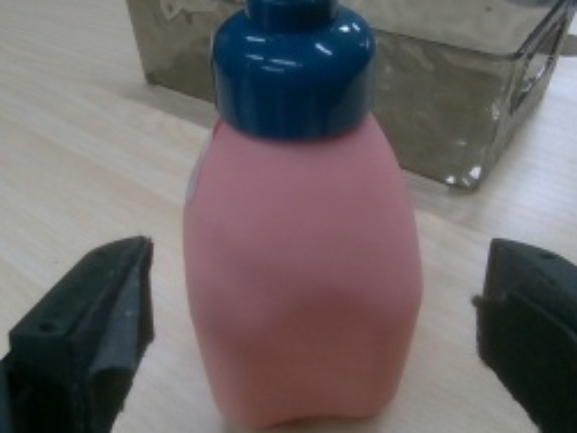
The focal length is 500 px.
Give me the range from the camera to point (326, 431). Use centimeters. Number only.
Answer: 17.7
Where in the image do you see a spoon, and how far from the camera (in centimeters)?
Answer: Not in the image.
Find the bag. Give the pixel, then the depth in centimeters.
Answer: Not found.
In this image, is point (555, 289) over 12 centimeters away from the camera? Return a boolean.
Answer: False
